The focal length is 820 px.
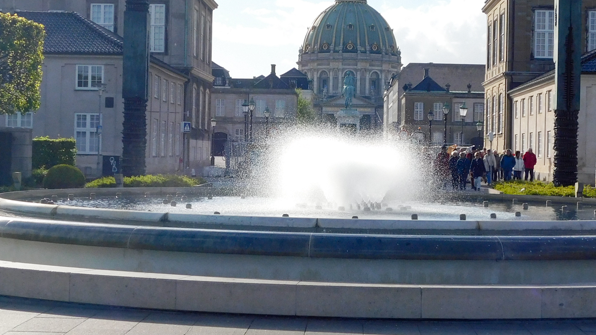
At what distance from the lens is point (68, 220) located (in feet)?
38.3

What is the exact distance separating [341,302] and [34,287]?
139 inches

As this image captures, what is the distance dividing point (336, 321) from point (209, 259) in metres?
1.94

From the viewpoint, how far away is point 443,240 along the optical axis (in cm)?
943

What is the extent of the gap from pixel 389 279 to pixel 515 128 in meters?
51.7

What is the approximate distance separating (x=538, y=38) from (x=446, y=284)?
175 ft

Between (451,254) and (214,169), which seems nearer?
(451,254)

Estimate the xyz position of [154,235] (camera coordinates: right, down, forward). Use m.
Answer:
(-1.73, 0.82, 9.94)

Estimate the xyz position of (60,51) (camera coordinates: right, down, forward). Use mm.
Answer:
(-13417, -6555, 46269)

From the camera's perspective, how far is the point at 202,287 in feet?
29.1

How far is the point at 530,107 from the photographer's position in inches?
2106

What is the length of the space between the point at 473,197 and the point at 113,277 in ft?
40.9

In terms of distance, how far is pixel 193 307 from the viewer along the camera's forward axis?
8926mm

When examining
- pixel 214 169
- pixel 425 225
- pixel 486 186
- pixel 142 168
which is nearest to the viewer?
pixel 425 225

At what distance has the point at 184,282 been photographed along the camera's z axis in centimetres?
889

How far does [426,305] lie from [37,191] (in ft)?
37.6

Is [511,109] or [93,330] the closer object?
[93,330]

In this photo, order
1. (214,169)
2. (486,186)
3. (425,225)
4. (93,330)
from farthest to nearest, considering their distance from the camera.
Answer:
(214,169) → (486,186) → (425,225) → (93,330)

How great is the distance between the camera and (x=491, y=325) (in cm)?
870

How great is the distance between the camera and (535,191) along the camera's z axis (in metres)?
23.0

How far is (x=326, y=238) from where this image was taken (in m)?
9.47

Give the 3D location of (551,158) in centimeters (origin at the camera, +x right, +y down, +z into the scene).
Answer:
(1438, -54, 4612)

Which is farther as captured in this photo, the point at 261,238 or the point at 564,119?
the point at 564,119
